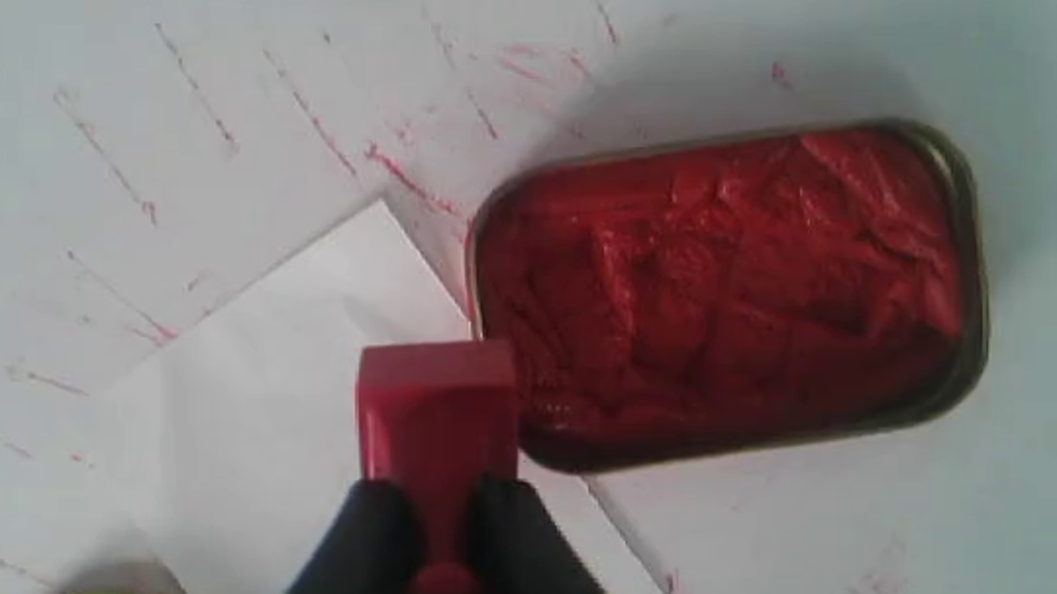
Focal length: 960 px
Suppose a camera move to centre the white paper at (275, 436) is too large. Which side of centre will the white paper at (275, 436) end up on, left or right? Right.
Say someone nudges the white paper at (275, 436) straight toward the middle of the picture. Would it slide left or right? Right.
